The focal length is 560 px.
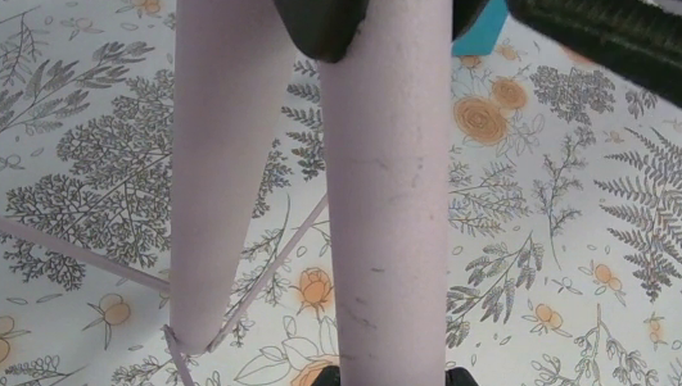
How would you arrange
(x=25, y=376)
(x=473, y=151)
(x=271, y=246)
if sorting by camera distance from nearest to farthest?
(x=25, y=376), (x=271, y=246), (x=473, y=151)

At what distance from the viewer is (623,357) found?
312mm

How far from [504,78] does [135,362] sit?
0.31m

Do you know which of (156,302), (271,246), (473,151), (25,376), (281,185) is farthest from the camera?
(473,151)

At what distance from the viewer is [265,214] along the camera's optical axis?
0.30 metres

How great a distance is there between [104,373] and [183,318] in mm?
50

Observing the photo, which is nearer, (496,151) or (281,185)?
(281,185)

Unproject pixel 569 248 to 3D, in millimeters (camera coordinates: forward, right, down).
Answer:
(343, 146, 35)

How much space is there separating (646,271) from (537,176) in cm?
9.4

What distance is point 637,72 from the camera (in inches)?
2.81

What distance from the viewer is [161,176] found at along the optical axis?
29.7 centimetres

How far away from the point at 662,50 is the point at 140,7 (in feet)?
1.11

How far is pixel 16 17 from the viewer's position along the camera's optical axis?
323mm

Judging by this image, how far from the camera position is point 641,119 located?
0.43m

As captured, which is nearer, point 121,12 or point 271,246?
point 271,246

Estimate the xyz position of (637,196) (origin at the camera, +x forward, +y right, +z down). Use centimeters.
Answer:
(38.2, 21.3, 0.3)

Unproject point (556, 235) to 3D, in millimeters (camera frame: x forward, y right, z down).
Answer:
(344, 138, 27)

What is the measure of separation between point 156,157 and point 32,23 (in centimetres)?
10.9

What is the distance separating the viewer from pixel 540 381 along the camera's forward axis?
11.46 inches

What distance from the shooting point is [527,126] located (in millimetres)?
388

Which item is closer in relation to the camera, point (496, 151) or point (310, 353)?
point (310, 353)

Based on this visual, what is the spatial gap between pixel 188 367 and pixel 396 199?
219 millimetres

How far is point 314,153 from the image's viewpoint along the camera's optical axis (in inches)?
12.93
